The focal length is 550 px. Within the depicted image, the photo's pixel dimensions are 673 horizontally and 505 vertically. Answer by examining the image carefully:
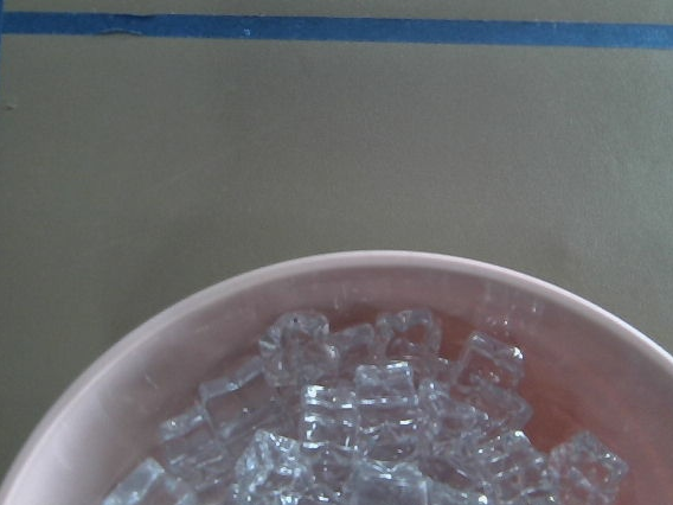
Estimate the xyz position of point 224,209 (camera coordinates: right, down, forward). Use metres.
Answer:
(-0.048, -0.018, 0.233)

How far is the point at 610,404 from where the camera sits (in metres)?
0.163

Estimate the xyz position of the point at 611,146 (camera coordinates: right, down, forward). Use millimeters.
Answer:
(114, -44, 226)

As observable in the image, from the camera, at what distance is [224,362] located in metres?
0.182

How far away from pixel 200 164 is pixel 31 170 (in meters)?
0.074

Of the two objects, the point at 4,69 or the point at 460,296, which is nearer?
the point at 460,296

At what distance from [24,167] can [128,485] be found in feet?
0.472

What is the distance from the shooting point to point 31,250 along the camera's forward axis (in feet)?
0.774

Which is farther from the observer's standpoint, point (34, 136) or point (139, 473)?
point (34, 136)

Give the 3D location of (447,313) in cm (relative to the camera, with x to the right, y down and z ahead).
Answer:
(3.5, 1.9, 17.4)

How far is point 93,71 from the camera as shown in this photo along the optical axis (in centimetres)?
23.7

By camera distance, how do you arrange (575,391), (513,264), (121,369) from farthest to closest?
(513,264) > (575,391) > (121,369)

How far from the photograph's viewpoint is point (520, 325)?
0.534ft

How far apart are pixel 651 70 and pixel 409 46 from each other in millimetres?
101

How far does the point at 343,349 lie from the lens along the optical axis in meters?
0.183

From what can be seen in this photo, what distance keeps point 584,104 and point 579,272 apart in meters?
0.070

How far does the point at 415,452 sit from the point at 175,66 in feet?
0.598

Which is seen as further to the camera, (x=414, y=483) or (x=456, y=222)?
(x=456, y=222)

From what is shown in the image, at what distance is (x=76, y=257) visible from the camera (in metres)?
0.235

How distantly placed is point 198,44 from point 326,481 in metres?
0.183

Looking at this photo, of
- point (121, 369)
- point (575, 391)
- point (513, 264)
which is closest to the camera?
point (121, 369)

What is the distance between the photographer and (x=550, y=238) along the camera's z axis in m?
0.225

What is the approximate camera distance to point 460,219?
0.228m
